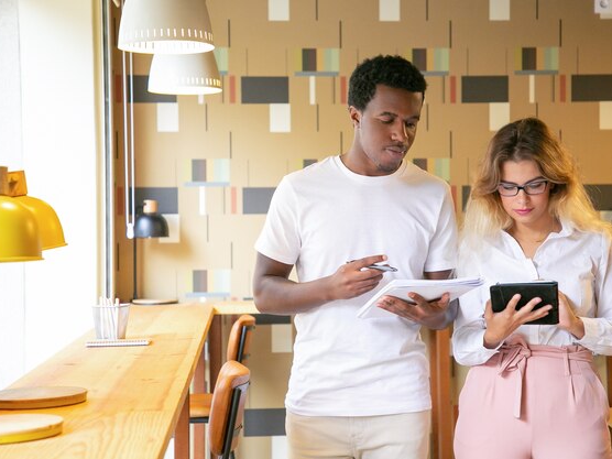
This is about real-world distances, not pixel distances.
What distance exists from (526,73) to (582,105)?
1.21 ft

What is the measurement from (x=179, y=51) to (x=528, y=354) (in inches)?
63.5

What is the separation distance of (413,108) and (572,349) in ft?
2.31

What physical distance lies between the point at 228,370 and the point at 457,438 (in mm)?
635

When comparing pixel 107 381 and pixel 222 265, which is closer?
pixel 107 381

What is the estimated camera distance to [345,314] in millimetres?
2384

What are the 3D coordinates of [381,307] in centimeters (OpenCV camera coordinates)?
(17, 18, 229)

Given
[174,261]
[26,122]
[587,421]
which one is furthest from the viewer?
[174,261]

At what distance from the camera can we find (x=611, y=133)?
5.66 m

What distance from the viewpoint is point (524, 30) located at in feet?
18.5

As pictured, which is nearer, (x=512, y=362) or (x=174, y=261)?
(x=512, y=362)

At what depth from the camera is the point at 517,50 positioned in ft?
18.5

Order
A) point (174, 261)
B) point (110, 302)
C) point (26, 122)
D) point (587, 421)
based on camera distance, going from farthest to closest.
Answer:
point (174, 261) > point (26, 122) > point (110, 302) > point (587, 421)

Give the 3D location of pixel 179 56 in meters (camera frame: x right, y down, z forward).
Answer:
(-0.53, -0.73, 4.23)

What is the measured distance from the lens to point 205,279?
559cm

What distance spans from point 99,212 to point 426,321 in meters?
3.00

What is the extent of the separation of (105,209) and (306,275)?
9.67 feet

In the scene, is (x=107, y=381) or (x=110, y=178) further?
(x=110, y=178)

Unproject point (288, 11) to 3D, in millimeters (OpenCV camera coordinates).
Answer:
(-95, -1216, 5583)

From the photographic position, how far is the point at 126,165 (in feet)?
18.1

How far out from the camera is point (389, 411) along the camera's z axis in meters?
2.33

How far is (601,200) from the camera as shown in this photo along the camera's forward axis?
5.64m

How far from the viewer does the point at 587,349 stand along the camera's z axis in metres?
2.46
